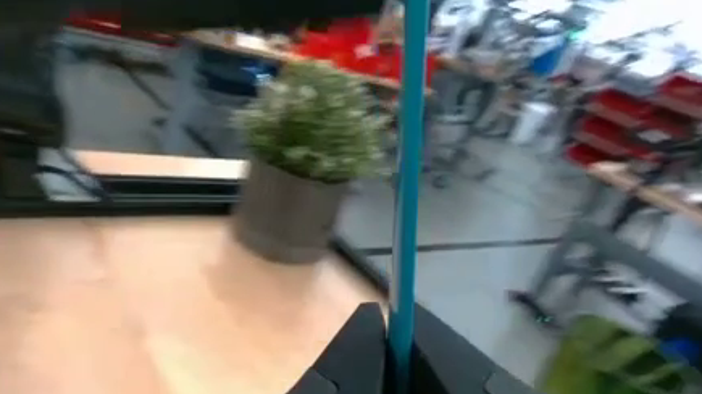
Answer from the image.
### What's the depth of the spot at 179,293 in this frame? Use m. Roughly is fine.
0.5

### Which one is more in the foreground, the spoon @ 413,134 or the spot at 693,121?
spoon @ 413,134

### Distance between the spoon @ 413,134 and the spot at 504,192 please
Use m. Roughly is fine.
4.1

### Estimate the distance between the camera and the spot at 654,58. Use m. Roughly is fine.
4.0

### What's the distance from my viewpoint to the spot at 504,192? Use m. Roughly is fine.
4.1

